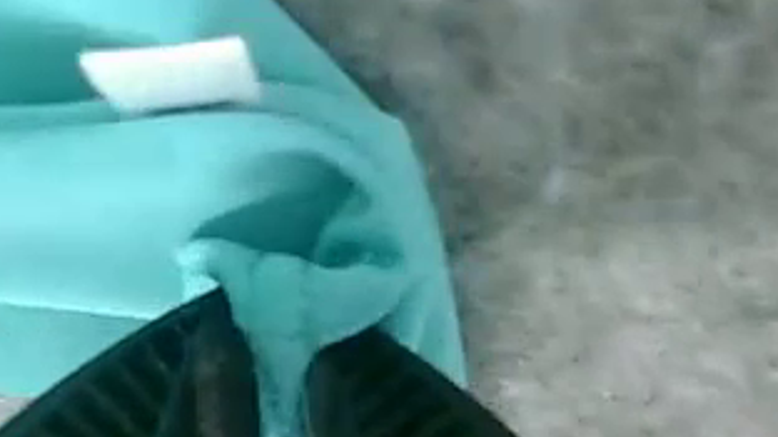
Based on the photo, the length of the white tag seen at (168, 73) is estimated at two centimetres.
